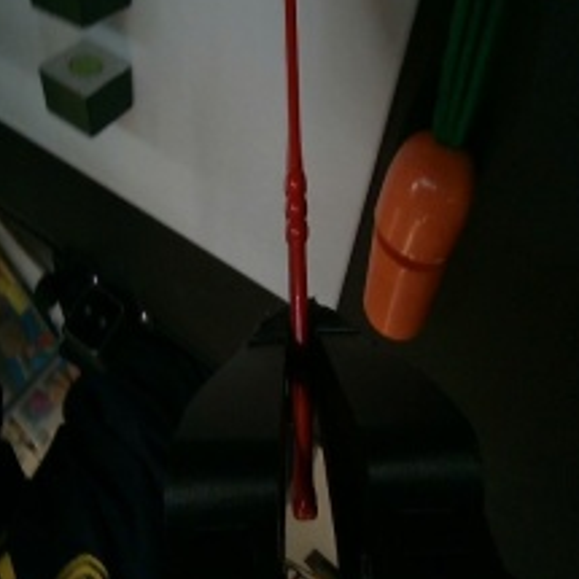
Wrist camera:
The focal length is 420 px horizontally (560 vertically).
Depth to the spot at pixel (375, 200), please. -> 21.1 cm
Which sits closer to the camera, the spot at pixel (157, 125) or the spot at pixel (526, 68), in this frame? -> the spot at pixel (526, 68)
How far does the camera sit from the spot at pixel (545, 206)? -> 17.5 cm
